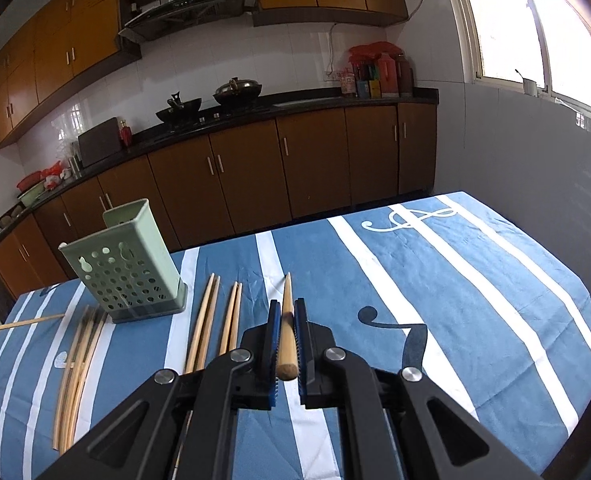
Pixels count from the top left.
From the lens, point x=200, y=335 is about 0.26 m away.
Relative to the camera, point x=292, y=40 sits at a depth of 1.44 m.
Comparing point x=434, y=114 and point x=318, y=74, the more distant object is point x=318, y=74.
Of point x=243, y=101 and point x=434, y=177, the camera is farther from point x=434, y=177.
